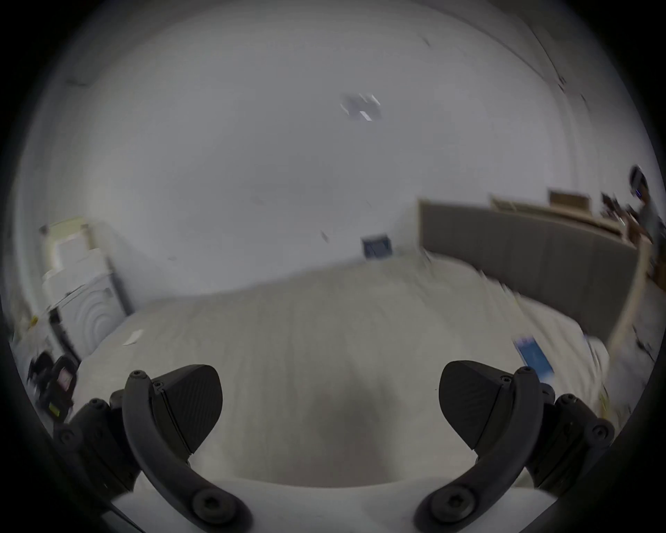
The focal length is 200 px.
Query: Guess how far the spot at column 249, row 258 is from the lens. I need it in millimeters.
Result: I'd estimate 1082 mm.
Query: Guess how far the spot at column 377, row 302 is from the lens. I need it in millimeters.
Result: I'd estimate 669 mm.
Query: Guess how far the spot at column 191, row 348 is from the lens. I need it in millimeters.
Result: I'd estimate 543 mm.
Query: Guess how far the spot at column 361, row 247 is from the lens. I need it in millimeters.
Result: I'd estimate 1173 mm.
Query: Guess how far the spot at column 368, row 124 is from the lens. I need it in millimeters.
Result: I'd estimate 940 mm.
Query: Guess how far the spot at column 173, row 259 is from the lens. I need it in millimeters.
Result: I'd estimate 992 mm.
